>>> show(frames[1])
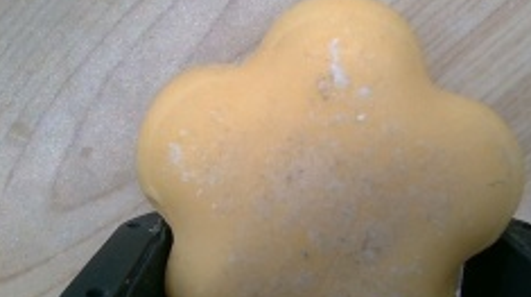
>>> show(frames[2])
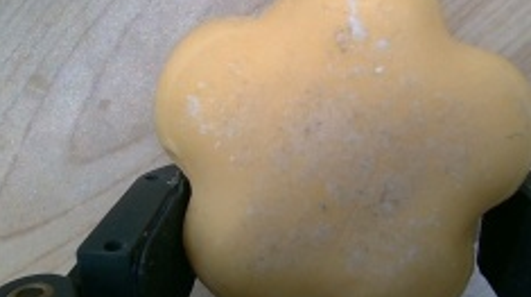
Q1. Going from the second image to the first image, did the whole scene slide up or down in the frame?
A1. down

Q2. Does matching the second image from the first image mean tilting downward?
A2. yes

